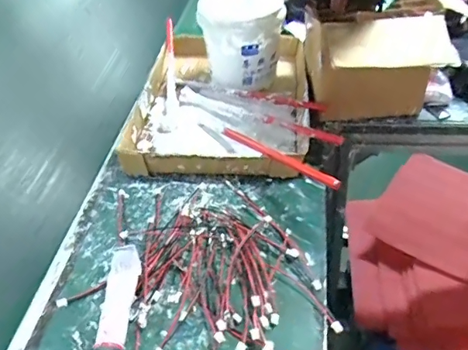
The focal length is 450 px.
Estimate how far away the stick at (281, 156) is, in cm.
52.1
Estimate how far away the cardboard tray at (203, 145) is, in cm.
66.6
